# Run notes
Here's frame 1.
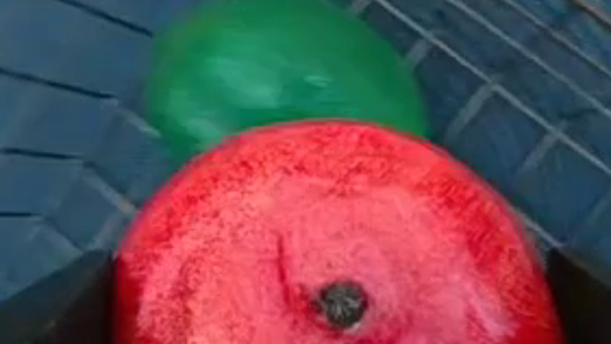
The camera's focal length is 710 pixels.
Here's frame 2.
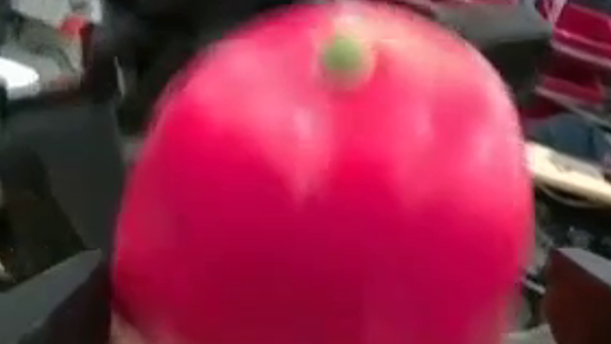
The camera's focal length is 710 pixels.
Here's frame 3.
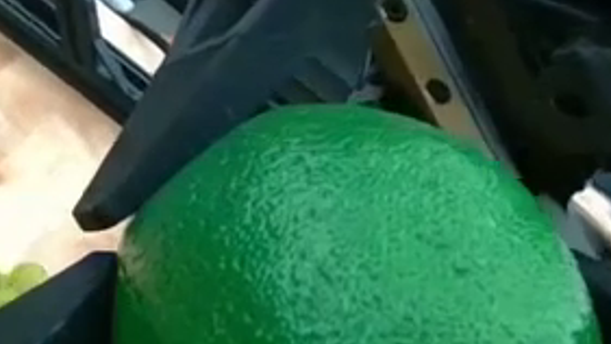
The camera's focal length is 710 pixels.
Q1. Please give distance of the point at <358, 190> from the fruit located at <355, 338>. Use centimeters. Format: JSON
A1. {"result_cm": 1.7}

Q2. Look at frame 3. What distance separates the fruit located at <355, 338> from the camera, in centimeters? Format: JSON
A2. {"result_cm": 7.2}

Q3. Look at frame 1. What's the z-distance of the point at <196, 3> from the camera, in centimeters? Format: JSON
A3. {"result_cm": 24.5}

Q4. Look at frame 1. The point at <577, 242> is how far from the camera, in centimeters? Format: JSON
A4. {"result_cm": 22.9}

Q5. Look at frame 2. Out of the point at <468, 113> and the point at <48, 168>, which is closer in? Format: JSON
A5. {"result": "point at <468, 113>"}

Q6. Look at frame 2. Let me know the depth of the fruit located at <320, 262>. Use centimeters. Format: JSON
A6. {"result_cm": 7.8}

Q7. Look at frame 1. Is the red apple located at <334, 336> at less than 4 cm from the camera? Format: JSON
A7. {"result": false}

